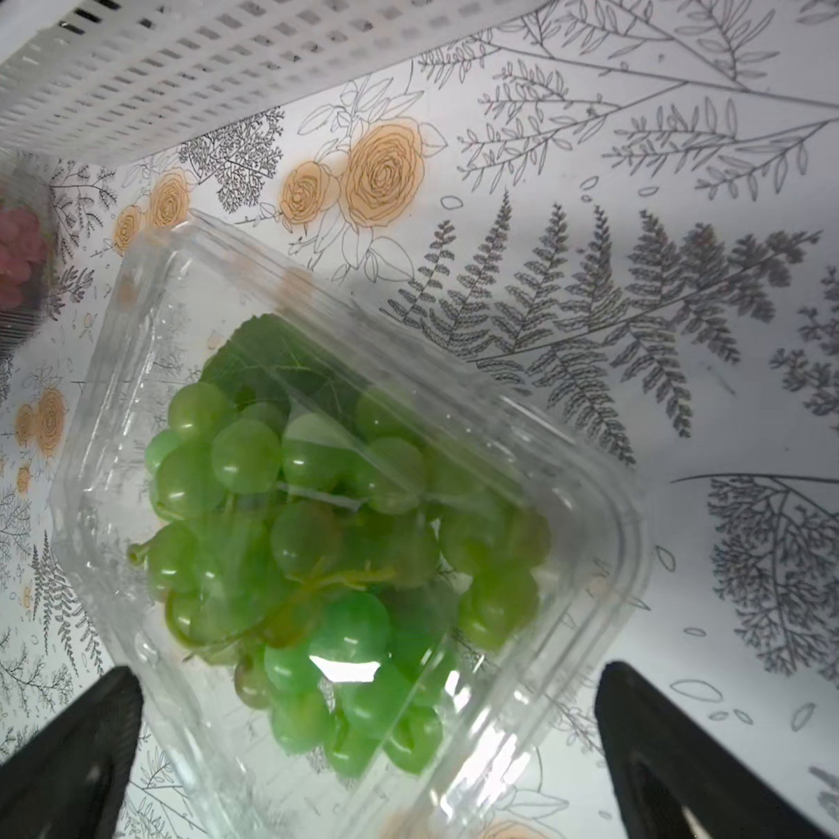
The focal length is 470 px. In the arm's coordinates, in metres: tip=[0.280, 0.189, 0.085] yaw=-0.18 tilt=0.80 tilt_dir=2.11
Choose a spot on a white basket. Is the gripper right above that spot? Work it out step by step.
White basket: pixel (93, 80)
Going straight down, the gripper lands at: (489, 607)
Offset right in the picture ≈ -0.129 m
Offset up in the picture ≈ 0.185 m
Picture right, in the arm's axes = (cos(yaw), sin(yaw)) = (cos(-0.18), sin(-0.18)) = (0.984, -0.179)
Picture up, in the arm's axes = (-sin(yaw), cos(yaw)) = (0.179, 0.984)
Move = offset right × picture right + offset up × picture up = -0.129 × (0.984, -0.179) + 0.185 × (0.179, 0.984) = (-0.094, 0.205) m
Goal = tip + move = (0.280, 0.189) + (-0.094, 0.205) = (0.186, 0.394) m
Length of the move = √((-0.094)² + 0.205²) = 0.226 m
Lined up (within 0.02 m)? 0.226 ≥ 0.02, so no
